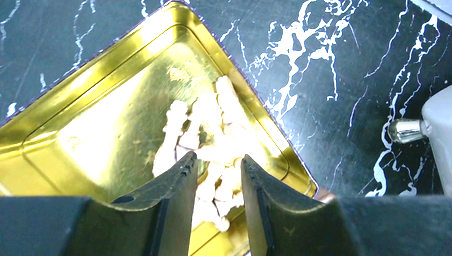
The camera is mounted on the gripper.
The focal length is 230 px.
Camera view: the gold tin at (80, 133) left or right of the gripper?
Left for the gold tin at (80, 133).
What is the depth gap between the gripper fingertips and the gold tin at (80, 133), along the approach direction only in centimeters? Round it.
About 4 cm.
